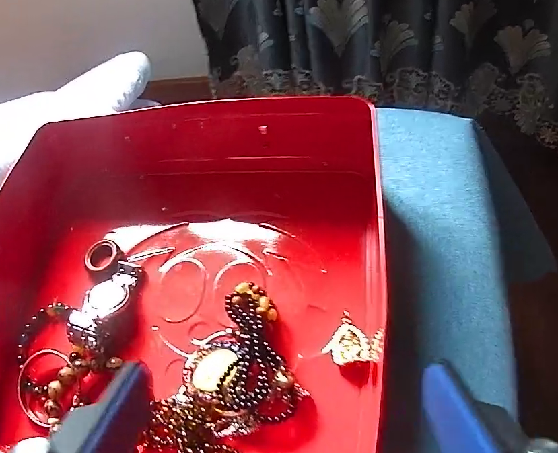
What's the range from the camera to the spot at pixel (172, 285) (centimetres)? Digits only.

25.7

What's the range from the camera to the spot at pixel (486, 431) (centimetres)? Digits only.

6.9

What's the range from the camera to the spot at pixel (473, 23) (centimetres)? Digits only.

68.3

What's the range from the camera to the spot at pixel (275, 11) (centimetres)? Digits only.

71.4

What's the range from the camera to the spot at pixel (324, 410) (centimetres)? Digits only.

20.0

